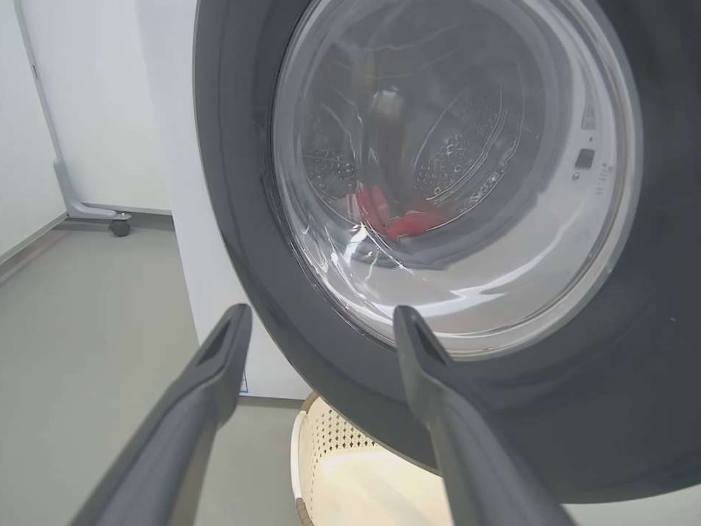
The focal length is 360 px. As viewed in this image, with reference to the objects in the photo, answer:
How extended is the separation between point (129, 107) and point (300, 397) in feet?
2.717

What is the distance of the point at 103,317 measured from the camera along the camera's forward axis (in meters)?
0.741

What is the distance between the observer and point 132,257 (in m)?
0.928

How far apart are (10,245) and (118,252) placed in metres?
0.242

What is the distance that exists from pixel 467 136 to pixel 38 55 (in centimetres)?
103.2

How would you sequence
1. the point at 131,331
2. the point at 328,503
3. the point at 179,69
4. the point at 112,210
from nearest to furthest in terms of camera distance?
the point at 179,69 → the point at 328,503 → the point at 131,331 → the point at 112,210

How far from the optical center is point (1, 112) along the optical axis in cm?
72.2

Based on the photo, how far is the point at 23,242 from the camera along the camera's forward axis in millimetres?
843

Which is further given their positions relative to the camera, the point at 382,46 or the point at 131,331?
the point at 131,331

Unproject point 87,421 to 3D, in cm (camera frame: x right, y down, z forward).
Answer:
(-42.7, 26.1, 54.5)

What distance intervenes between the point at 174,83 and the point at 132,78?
0.662 metres

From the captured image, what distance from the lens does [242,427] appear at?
568mm

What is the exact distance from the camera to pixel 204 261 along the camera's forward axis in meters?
0.449

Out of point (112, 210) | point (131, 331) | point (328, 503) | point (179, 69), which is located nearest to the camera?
point (179, 69)

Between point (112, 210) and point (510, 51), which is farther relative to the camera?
point (112, 210)

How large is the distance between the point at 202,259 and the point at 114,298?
51.0cm

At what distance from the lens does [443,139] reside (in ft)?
1.391

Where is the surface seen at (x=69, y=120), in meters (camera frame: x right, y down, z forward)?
(-0.745, -0.377, 0.869)

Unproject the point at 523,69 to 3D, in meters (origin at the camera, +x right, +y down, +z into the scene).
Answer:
(0.172, -0.191, 0.352)

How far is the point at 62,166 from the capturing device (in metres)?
0.930

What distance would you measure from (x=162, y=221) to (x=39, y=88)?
1.484ft

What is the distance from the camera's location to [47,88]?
0.822m

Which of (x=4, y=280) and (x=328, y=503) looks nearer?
(x=328, y=503)
